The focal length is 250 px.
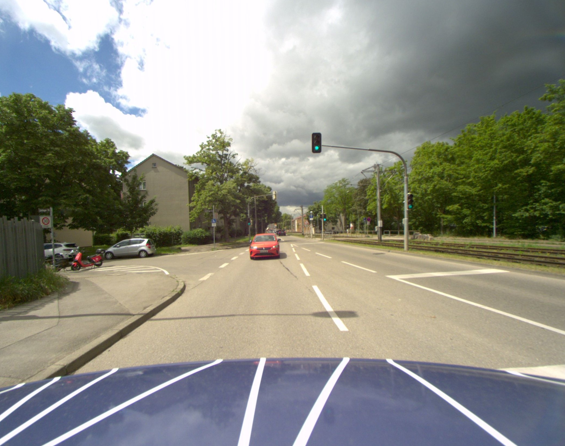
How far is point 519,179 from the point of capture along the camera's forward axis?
2355cm

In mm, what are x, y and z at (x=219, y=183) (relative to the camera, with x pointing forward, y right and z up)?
(28958, -7695, 4602)

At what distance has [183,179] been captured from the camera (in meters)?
31.9

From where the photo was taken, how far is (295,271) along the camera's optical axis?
33.9 ft

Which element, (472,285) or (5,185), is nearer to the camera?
(472,285)

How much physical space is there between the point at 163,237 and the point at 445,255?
84.1 ft

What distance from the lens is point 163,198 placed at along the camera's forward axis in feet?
105

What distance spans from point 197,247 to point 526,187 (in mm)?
30155

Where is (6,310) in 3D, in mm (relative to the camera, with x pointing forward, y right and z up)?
(4559, -5729, -1803)

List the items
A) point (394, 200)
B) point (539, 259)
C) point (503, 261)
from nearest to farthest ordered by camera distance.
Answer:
1. point (503, 261)
2. point (539, 259)
3. point (394, 200)

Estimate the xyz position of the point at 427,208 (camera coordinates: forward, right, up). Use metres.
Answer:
(41.48, 22.90, 2.15)

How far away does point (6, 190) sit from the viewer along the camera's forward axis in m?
18.9

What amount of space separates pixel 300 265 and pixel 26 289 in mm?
9490

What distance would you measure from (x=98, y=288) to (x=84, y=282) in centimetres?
275

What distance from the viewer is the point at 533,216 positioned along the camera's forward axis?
2149 cm

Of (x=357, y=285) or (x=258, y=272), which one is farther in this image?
(x=258, y=272)

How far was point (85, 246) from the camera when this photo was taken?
33.2 meters

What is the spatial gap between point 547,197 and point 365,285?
23.0 m

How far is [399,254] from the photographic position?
13.3m

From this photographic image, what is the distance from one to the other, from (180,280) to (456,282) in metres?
9.05

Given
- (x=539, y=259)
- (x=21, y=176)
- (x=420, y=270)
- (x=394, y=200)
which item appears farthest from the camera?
(x=394, y=200)

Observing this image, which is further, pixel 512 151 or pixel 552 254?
pixel 512 151

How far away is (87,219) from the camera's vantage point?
20989 millimetres
